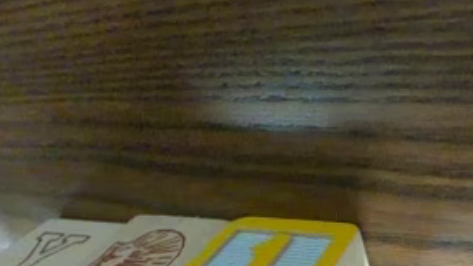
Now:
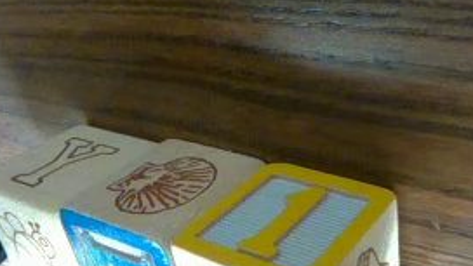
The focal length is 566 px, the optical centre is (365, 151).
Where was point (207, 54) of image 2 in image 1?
[171, 133]
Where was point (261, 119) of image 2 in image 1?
[230, 188]
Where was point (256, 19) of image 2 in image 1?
[213, 95]
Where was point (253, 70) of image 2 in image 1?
[216, 143]
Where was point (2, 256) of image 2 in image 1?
out of view
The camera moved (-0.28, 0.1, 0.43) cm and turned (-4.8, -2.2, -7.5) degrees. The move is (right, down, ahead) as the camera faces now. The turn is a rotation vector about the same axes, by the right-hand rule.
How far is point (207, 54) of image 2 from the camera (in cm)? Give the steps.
In image 1: (171, 133)
Lens distortion: small
Corrected for the turn = (171, 133) rotated by (4.8, 2.2, 7.5) degrees = (201, 62)
Disparity in y = 62 - 54 = 8 px, too small to triangulate
Estimated depth: about 11.4 cm
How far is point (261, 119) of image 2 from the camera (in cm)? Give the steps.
In image 1: (230, 188)
Lens distortion: small
Corrected for the turn = (230, 188) rotated by (4.8, 2.2, 7.5) degrees = (252, 124)
Disparity in x = 252 - 261 = -9 px, too small to triangulate
Estimated depth: about 11.5 cm
